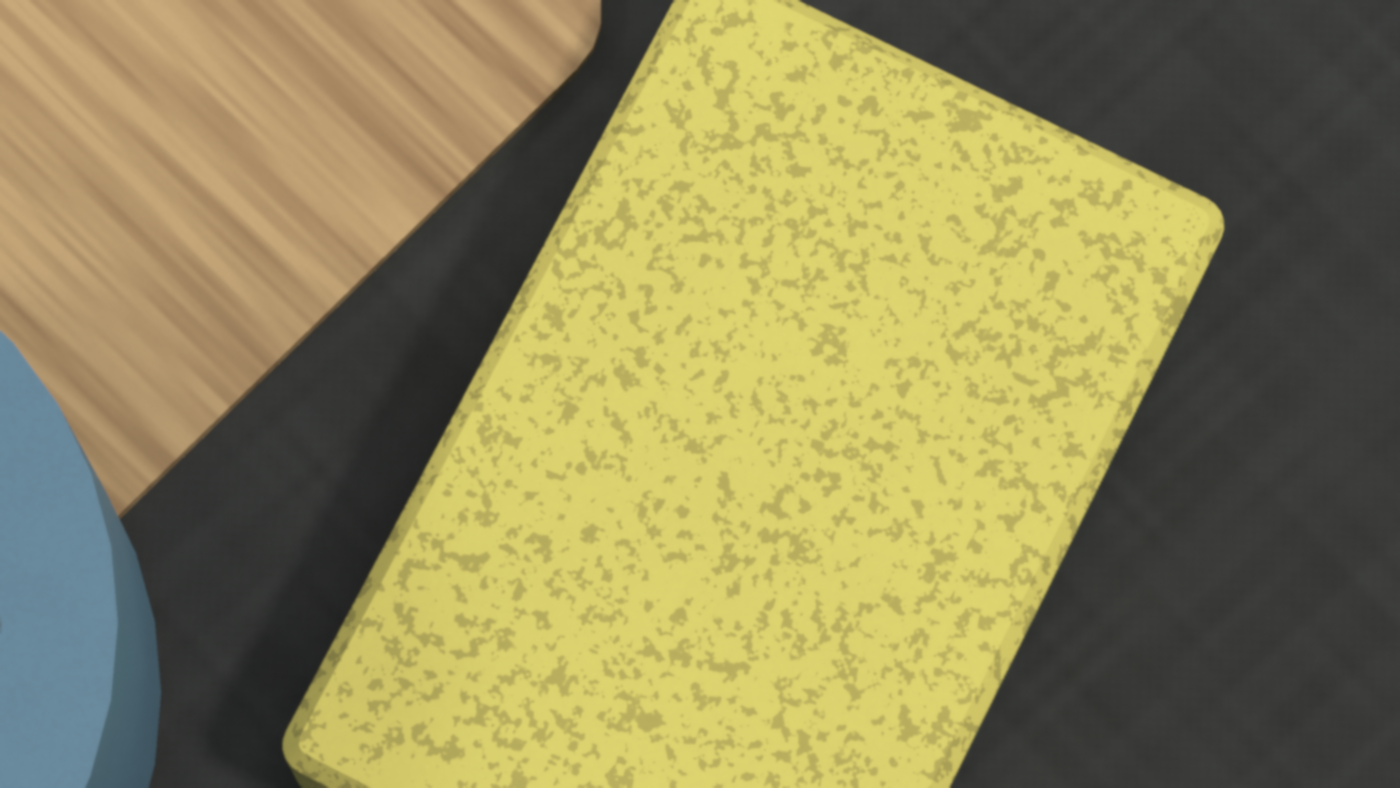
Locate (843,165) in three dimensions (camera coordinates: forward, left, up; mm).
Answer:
(558, -17, 28)

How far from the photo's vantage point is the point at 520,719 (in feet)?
1.777

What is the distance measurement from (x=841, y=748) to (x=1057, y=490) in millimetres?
40

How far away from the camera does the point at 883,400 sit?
1.808 ft

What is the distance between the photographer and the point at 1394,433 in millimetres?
579

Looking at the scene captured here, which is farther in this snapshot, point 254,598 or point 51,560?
point 254,598

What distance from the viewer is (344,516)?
0.575m

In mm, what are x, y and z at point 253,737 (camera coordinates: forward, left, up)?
(569, 55, -42)

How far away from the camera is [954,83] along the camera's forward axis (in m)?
0.561

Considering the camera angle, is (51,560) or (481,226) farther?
(481,226)

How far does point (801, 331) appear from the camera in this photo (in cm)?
55.3

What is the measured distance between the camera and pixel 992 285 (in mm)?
554

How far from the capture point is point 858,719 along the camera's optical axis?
0.542m

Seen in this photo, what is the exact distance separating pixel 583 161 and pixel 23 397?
3.59 inches

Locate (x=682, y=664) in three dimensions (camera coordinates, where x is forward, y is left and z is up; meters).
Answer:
(0.543, 0.002, -0.032)

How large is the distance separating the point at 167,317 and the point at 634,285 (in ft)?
0.210

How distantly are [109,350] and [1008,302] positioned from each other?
0.114 m

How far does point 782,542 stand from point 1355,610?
77 millimetres

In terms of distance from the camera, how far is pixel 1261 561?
1.888 ft

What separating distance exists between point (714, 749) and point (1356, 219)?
0.113 m
